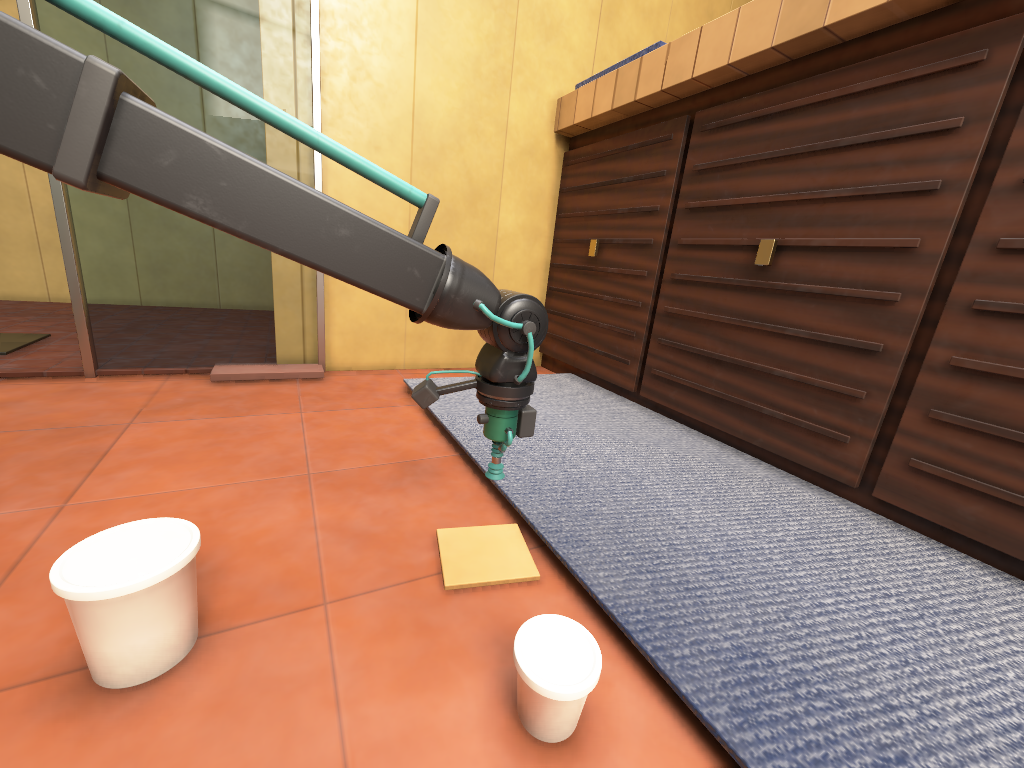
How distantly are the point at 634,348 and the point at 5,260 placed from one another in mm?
2481

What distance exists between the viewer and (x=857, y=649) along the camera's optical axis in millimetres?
437

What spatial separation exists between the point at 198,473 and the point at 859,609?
945 mm

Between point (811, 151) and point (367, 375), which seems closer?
point (811, 151)

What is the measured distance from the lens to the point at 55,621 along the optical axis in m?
0.401

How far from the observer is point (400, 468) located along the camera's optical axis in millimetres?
757

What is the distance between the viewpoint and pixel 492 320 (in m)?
0.410

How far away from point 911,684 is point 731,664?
0.576 feet

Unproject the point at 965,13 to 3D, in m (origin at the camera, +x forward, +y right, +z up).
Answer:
(0.611, 0.667, 0.545)

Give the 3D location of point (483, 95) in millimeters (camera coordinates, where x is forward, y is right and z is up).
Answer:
(1269, -87, 881)

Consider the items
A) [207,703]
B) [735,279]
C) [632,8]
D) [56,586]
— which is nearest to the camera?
[56,586]

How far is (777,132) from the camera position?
0.829 metres

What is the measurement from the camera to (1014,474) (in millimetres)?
576

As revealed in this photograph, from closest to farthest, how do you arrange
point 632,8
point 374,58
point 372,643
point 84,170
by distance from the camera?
point 84,170 < point 372,643 < point 374,58 < point 632,8

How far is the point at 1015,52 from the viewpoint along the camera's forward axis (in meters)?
0.560

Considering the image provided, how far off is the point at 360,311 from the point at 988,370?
1.354m

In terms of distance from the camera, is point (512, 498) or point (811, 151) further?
point (811, 151)

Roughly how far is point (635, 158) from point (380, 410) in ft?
3.192

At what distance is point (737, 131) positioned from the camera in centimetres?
90.1

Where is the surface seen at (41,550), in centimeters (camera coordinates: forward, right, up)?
(48.4, -54.8, -19.4)

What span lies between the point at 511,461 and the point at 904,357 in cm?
67.1

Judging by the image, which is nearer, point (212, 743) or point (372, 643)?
point (212, 743)

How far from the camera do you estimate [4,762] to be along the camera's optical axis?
29.5 cm
